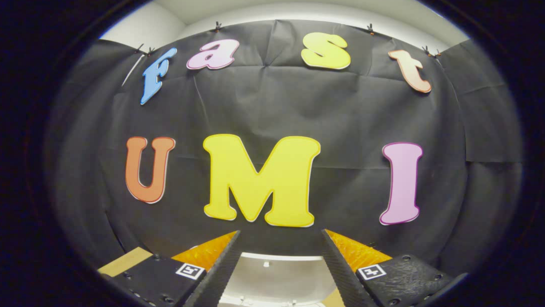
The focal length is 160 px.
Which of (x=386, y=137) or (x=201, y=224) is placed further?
(x=201, y=224)

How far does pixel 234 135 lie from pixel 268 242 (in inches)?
15.61

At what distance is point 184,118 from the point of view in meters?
0.51

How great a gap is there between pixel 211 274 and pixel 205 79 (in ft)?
2.11

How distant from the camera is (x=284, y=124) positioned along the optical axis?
475 millimetres

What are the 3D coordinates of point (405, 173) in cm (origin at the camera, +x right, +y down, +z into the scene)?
(41.6, 6.2, 37.0)

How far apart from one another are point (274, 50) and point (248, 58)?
0.344ft

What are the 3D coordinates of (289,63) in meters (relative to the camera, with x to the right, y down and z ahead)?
(0.054, -0.371, 0.496)

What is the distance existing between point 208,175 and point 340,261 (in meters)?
0.47

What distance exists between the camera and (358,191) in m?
0.42

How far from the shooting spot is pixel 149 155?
50.6 cm

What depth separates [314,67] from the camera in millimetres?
484

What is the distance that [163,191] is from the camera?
1.580ft

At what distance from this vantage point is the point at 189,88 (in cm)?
52.0

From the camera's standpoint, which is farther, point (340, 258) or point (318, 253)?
point (318, 253)

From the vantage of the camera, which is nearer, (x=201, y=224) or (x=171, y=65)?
(x=201, y=224)

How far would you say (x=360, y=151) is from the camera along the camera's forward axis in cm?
43.3

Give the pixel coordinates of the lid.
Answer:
(277, 277)
